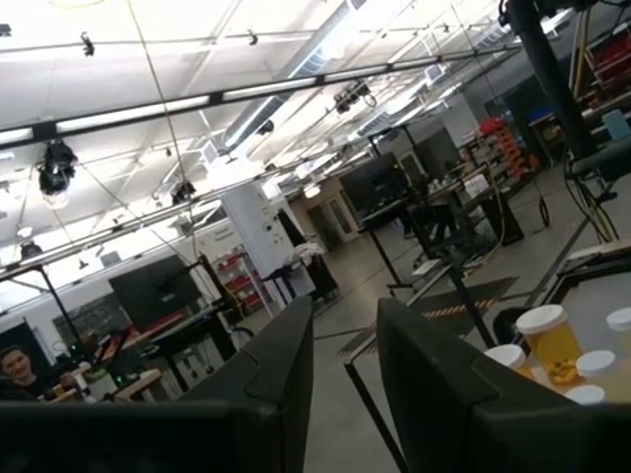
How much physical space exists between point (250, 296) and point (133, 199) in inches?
69.35

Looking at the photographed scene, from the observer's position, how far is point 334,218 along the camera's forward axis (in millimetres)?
5679

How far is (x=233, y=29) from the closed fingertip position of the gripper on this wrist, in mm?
3763

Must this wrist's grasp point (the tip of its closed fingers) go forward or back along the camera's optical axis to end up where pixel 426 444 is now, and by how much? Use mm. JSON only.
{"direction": "back", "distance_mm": 36}

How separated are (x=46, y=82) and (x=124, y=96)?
2.123 ft

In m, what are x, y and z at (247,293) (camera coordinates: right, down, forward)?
(-0.808, 0.680, 5.047)

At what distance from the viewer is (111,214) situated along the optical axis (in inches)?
187.61

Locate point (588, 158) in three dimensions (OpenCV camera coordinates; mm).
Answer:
(537, -154, 843)

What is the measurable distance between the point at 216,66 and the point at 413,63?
2.182m

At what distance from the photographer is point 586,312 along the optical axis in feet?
2.009

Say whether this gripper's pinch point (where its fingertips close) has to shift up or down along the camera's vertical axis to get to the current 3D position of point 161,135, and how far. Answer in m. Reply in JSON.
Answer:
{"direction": "up", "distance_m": 1.038}

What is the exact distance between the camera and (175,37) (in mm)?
3176

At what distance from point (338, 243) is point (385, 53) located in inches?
95.94

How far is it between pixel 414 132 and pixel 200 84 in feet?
8.453

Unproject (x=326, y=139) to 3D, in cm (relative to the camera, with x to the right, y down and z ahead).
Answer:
(13.1, -116.5, 516.1)

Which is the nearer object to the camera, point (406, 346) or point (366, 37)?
point (406, 346)

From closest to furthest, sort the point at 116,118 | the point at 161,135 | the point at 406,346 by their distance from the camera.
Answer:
the point at 406,346 < the point at 116,118 < the point at 161,135

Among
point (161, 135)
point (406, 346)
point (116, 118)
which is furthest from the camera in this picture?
point (161, 135)

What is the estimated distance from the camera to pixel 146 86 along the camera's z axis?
11.572 feet

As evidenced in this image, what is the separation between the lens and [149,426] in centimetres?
3.5

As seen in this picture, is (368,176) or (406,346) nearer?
(406,346)

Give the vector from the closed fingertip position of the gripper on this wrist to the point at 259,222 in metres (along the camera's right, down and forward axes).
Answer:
(-0.675, -0.183, 4.953)

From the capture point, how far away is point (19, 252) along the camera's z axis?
171.08 inches

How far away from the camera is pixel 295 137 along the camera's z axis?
4918 millimetres

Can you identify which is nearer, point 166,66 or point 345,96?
point 166,66

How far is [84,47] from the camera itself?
2.768 meters

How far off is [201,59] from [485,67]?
3392 millimetres
